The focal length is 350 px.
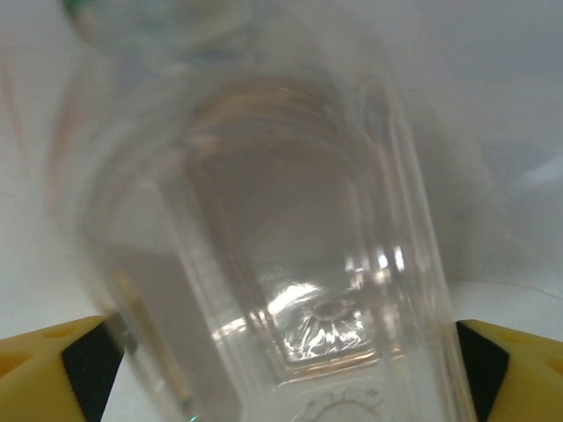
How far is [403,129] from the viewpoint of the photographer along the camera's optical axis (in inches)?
3.66

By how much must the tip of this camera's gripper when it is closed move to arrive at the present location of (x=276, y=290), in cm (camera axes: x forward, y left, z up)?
(1.5, 0.2, 0.9)

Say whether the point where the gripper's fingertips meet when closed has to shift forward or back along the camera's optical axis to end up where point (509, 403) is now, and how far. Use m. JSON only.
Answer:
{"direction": "back", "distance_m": 0.023}

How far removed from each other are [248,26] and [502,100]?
0.069 m

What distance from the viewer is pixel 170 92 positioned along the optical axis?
0.093m

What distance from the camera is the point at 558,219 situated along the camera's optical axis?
0.319ft

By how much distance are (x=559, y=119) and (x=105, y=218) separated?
130 mm

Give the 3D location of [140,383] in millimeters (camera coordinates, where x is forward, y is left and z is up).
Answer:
(123, 50, -62)

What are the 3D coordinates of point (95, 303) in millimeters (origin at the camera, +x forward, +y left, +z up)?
(114, 61, -31)

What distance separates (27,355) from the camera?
7.0 cm

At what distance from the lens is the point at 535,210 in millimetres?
97

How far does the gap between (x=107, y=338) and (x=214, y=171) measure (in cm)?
5.2

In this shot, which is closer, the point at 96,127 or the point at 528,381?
the point at 528,381

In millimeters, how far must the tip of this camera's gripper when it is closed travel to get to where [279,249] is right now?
24

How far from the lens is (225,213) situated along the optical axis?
0.102 metres

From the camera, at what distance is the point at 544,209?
9.7 cm

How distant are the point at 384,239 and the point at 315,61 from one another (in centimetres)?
5.4

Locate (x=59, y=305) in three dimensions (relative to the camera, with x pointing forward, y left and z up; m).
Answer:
(0.113, 0.073, -0.031)

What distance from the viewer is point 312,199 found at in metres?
0.099

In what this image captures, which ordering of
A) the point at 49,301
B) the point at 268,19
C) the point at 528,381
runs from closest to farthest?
the point at 528,381 < the point at 268,19 < the point at 49,301

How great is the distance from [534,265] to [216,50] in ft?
0.359

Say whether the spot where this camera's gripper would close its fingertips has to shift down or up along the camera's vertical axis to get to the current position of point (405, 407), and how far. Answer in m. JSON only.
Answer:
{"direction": "down", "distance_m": 0.035}

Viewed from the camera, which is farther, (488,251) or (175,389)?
(175,389)

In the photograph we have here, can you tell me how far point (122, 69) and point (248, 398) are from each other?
0.373ft

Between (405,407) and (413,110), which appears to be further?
(405,407)

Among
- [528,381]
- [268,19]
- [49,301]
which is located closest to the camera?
[528,381]

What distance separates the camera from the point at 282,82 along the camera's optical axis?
0.091 meters
